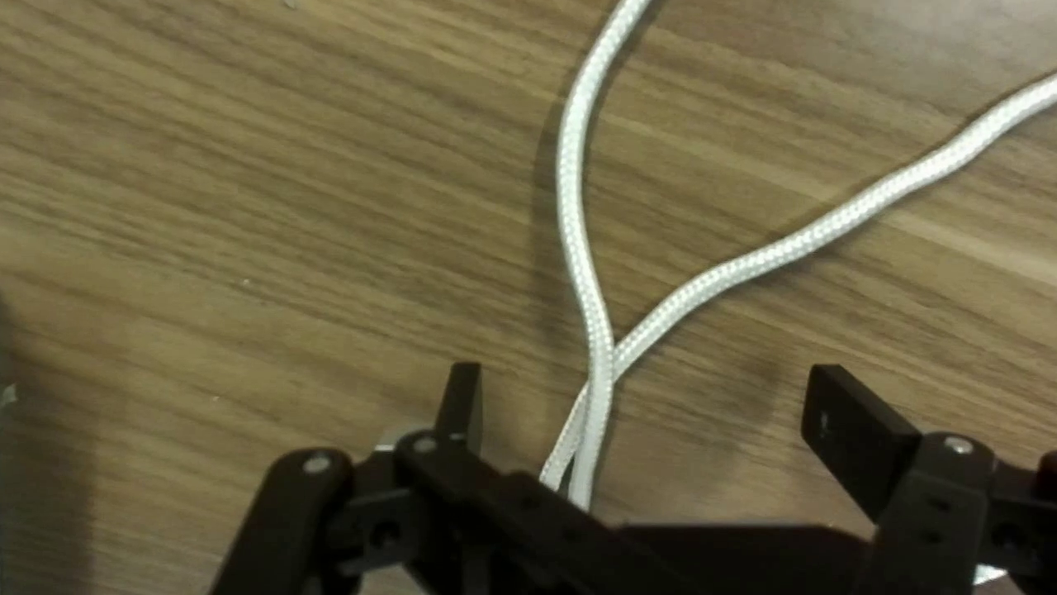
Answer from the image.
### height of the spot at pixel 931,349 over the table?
Relative to the table, the height of the spot at pixel 931,349 is 0.0 cm.

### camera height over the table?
The camera is 15.4 cm above the table.

